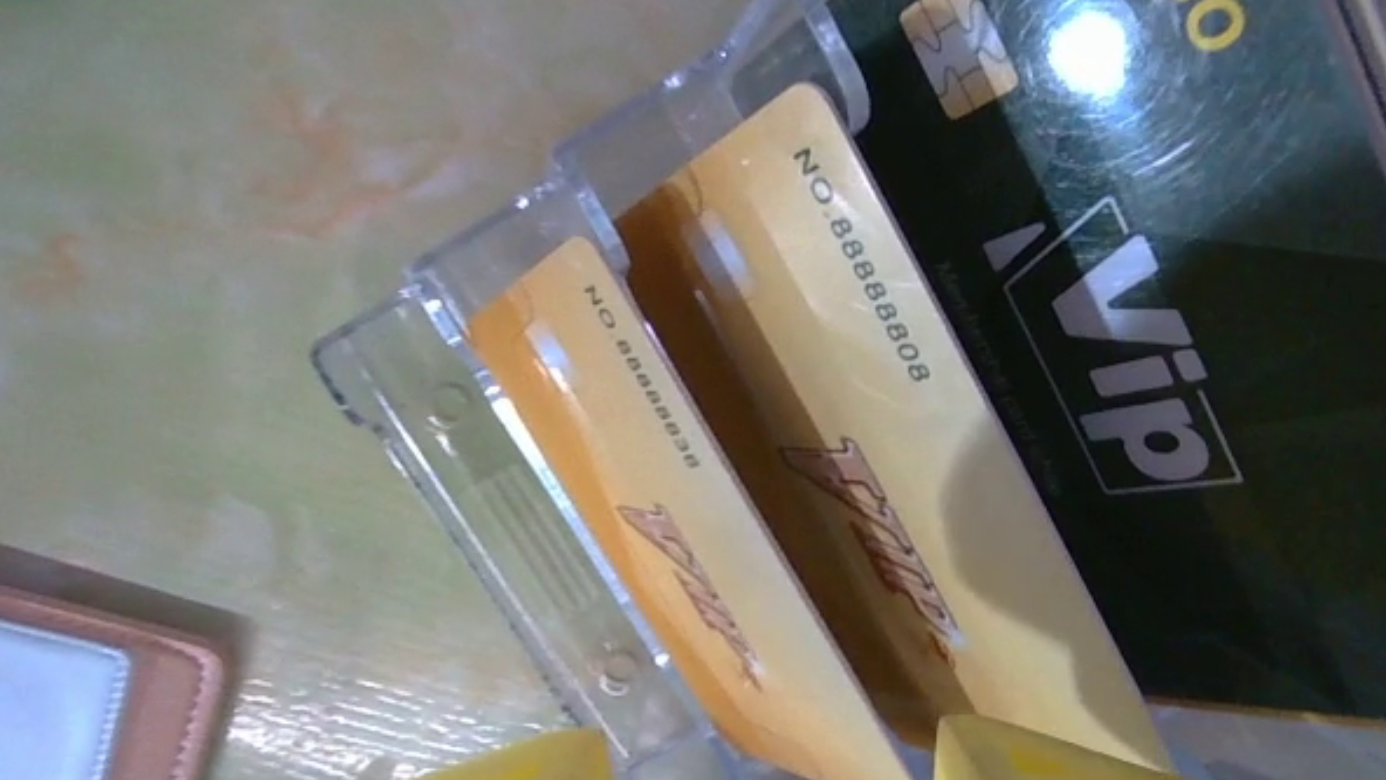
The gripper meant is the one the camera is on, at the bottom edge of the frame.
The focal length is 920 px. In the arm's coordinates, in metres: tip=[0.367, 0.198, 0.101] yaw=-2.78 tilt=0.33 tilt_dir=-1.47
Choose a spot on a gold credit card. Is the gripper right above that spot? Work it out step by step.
Gold credit card: pixel (792, 258)
Going straight down, the gripper lands at: (730, 539)
Offset right in the image ≈ 0.004 m
Offset up in the image ≈ 0.051 m
Image right, in the arm's axes = (cos(yaw), sin(yaw)) = (cos(-2.78), sin(-2.78)) = (-0.935, -0.354)
Image up, in the arm's axes = (-sin(yaw), cos(yaw)) = (0.354, -0.935)
Move = offset right · image right + offset up · image up = 0.004 · (-0.935, -0.354) + 0.051 · (0.354, -0.935) = (0.014, -0.049) m
New position = tip + move = (0.367, 0.198) + (0.014, -0.049) = (0.381, 0.149) m
Length of the move = √(0.014² + (-0.049)²) = 0.051 m
Lined up (within 0.02 m)? 0.051 ≥ 0.02, so no
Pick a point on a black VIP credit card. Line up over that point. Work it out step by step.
Black VIP credit card: pixel (1115, 141)
Going straight down, the gripper lands at: (730, 539)
Offset right in the image ≈ 0.031 m
Offset up in the image ≈ 0.060 m
Image right, in the arm's axes = (cos(yaw), sin(yaw)) = (cos(-2.78), sin(-2.78)) = (-0.935, -0.354)
Image up, in the arm's axes = (-sin(yaw), cos(yaw)) = (0.354, -0.935)
Move = offset right · image right + offset up · image up = 0.031 · (-0.935, -0.354) + 0.060 · (0.354, -0.935) = (-0.008, -0.067) m
New position = tip + move = (0.367, 0.198) + (-0.008, -0.067) = (0.359, 0.131) m
Length of the move = √((-0.008)² + (-0.067)²) = 0.067 m
Lined up already (within 0.02 m)? 0.067 ≥ 0.02, so no
